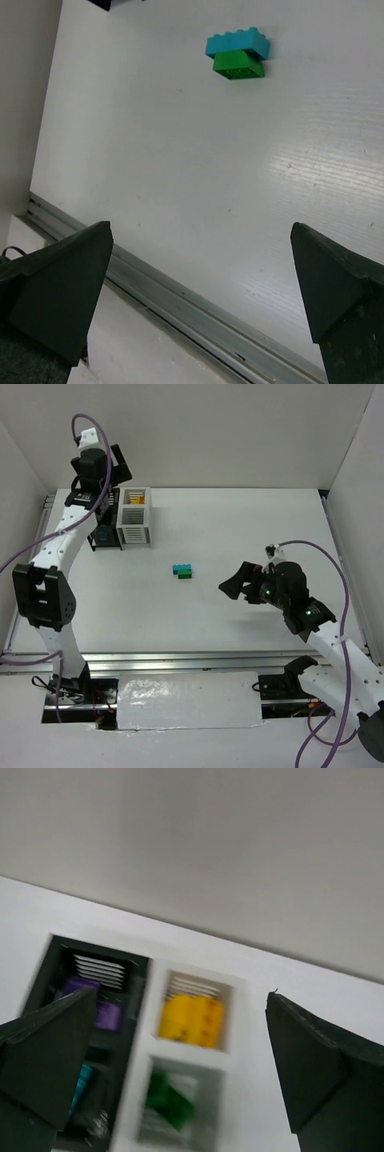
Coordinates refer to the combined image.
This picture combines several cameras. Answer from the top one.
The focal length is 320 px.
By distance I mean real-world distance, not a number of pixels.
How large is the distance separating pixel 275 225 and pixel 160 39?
1.043 feet

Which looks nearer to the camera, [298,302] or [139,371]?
[298,302]

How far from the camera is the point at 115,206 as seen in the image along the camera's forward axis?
0.501 meters

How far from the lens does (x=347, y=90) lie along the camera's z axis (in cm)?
26.8

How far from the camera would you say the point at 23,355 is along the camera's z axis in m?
0.085

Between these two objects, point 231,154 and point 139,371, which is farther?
point 139,371

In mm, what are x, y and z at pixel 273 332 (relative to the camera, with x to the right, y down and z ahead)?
(80, 138, 303)

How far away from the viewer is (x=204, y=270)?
0.368 metres

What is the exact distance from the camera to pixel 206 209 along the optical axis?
371mm

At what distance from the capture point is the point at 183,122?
40.7cm

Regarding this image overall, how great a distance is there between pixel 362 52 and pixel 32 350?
30.7 centimetres

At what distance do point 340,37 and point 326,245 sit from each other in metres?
0.249

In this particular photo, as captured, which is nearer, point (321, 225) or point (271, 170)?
point (321, 225)

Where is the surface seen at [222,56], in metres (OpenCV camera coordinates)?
(0.033, -0.144, 0.329)

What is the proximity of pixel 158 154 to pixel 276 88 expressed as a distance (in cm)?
18.8

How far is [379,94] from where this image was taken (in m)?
0.250

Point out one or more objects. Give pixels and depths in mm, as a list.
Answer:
- teal lego [236, 43]: 317 mm
- green lego [239, 67]: 315 mm
- metal rail [190, 308]: 383 mm

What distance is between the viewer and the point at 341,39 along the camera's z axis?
27.4 cm
